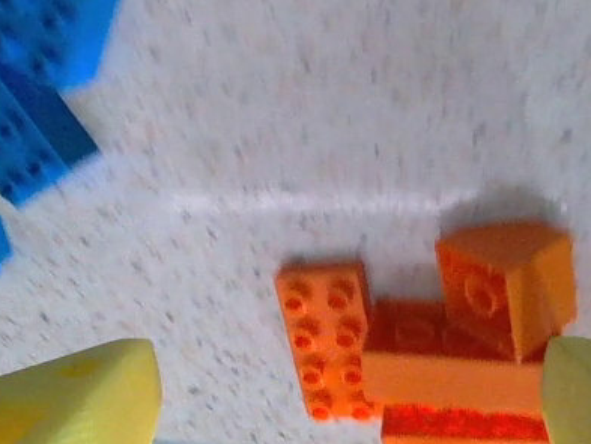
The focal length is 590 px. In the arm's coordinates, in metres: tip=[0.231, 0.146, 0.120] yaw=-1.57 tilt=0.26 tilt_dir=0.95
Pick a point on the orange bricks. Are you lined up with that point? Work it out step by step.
Orange bricks: at (459, 361)
Going straight down, the gripper lands at: (417, 155)
Offset right in the image ≈ 0.018 m
Offset up in the image ≈ -0.057 m
Image right, in the arm's axes = (cos(yaw), sin(yaw)) = (cos(-1.57), sin(-1.57)) = (0.001, -1.000)
Image up, in the arm's axes = (-sin(yaw), cos(yaw)) = (1.000, 0.001)
Move = offset right × image right + offset up × image up = 0.018 × (0.001, -1.000) + (-0.057) × (1.000, 0.001) = (-0.057, -0.018) m
New position = tip + move = (0.231, 0.146) + (-0.057, -0.018) = (0.174, 0.128) m
Distance to move = √((-0.057)² + (-0.018)²) = 0.060 m
Lined up (within 0.02 m)? 0.060 ≥ 0.02, so no
